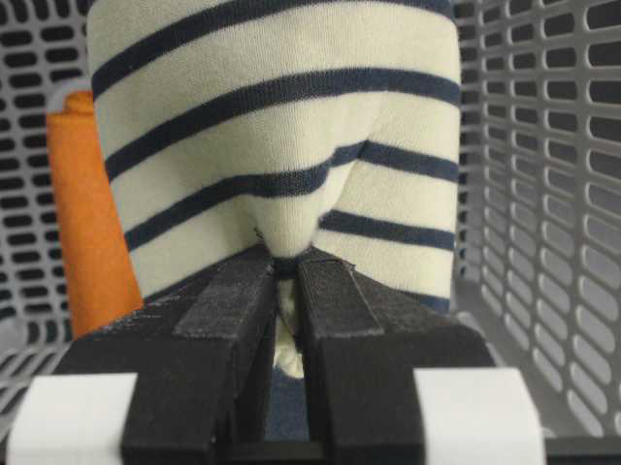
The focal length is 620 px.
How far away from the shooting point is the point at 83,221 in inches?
13.50

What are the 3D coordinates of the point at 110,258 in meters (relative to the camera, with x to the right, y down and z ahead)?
(-0.107, 0.017, 0.348)

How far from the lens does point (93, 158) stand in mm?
333

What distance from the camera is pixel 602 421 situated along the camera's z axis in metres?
0.307

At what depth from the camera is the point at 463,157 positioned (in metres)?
0.454

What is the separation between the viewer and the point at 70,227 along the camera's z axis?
34.5 cm

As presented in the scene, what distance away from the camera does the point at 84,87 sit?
34.7 cm

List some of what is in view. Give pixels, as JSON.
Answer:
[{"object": "slipper", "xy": [281, 146]}]

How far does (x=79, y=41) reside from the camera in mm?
380

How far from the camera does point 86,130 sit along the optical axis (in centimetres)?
32.7
